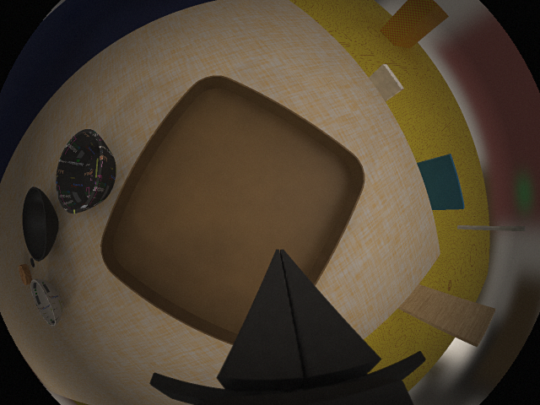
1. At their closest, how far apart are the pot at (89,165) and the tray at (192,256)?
0.025 meters
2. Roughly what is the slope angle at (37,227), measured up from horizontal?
50°
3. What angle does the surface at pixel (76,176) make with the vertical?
20°
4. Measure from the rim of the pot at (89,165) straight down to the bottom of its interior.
0.045 meters
